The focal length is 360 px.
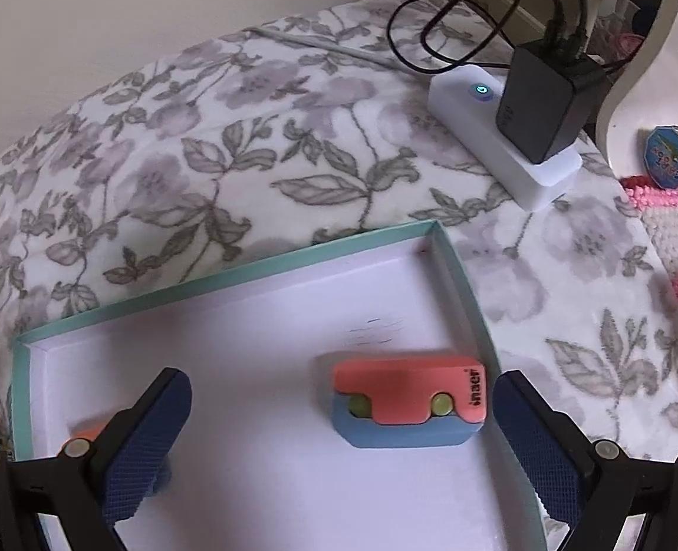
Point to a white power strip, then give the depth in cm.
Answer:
(503, 145), 19.8 cm

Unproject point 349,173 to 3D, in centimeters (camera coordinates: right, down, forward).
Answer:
(0.7, -6.7, 23.4)

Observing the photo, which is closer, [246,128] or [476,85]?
[476,85]

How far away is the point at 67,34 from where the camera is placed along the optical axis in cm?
27.0

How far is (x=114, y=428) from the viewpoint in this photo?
7.1cm

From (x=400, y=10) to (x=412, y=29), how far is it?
4.7 centimetres

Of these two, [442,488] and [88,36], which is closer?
[442,488]

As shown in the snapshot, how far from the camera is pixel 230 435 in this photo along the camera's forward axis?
0.573 ft

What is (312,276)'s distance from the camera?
200mm

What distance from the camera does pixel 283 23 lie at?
0.328 m

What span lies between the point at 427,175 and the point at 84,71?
432 mm

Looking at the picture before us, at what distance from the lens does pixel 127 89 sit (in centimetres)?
32.2

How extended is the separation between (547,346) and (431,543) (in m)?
0.122

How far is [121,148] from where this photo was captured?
0.912ft

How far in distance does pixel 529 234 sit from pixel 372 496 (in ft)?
0.574

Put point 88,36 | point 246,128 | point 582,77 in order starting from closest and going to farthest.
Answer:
point 582,77 → point 246,128 → point 88,36

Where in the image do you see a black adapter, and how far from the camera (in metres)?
(548,109), 0.152 metres

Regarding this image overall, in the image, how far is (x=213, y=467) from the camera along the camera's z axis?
0.551 feet

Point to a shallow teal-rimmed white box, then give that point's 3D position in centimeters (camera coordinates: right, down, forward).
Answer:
(226, 277), at (-5.9, 0.1, 18.5)

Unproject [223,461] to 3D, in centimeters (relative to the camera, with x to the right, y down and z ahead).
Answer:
(-6.2, 9.9, 16.9)
